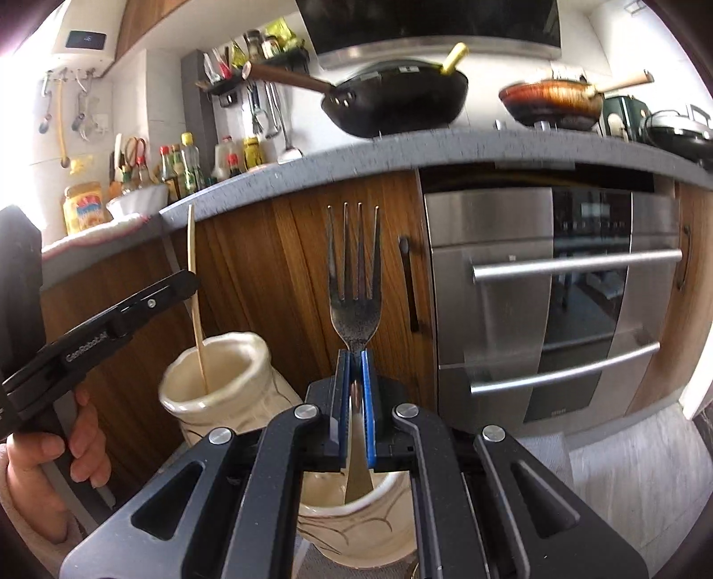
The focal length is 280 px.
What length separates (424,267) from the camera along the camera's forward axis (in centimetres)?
38.6

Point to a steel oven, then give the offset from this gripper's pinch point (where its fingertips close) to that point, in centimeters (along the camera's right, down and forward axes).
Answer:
(557,290), offset (33.1, -4.0, 22.6)

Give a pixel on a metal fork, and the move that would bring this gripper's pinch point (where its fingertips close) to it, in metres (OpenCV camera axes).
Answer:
(356, 318), offset (0.000, -0.024, 0.006)

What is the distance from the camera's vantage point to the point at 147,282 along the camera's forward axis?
0.398 meters

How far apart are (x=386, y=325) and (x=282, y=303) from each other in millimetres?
178

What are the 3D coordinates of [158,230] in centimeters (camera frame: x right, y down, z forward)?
(-35.7, -11.3, 40.1)

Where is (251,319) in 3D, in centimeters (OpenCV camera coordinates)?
(-18.9, 5.1, 48.4)

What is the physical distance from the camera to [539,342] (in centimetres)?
39.7

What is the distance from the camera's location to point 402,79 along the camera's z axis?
39.6 centimetres

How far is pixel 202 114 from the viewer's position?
0.773 meters

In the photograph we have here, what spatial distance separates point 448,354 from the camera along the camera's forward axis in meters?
0.437

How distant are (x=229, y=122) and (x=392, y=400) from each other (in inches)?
45.31

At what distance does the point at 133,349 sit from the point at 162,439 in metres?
0.175

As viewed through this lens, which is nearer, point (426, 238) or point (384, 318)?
point (426, 238)

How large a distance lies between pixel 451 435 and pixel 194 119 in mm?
1199

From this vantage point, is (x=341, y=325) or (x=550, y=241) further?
(x=550, y=241)

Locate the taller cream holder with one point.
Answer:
(223, 383)

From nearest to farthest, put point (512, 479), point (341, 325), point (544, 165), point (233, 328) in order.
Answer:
point (512, 479)
point (341, 325)
point (544, 165)
point (233, 328)

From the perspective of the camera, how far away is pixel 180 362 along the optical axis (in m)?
0.167

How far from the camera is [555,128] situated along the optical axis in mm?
442
